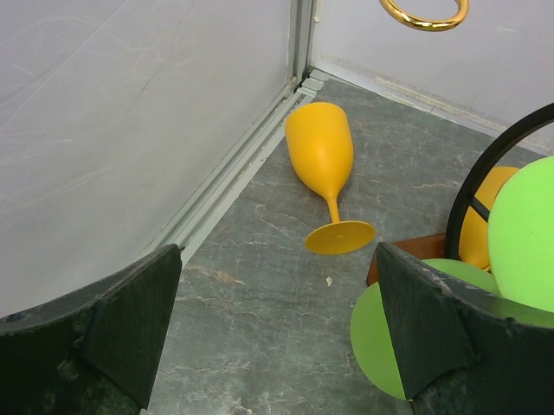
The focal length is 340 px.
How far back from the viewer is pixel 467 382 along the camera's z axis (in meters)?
0.077

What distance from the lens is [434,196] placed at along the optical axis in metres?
0.437

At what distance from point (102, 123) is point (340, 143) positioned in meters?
0.249

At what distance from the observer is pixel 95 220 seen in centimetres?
33.9

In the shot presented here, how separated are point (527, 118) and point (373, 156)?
24.5 cm

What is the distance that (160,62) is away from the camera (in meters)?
0.328

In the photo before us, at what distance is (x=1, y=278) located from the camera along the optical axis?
10.73 inches

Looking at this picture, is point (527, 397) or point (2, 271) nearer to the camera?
point (527, 397)

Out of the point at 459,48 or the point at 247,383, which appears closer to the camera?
the point at 247,383

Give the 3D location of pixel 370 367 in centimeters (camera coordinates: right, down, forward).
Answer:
(5.0, 9.2, 19.2)

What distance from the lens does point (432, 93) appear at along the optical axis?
51.9 centimetres

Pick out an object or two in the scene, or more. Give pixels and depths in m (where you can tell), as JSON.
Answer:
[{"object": "grey floor", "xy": [252, 347], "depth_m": 0.331}, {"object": "orange wine glass", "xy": [322, 156]}]

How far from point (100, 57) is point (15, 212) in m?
0.139

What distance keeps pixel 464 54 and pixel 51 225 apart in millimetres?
531

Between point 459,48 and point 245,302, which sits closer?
point 245,302

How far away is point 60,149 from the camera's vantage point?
10.65 inches

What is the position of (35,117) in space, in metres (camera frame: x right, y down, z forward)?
(-0.179, -0.065, 0.242)

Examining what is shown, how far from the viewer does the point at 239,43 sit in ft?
1.418
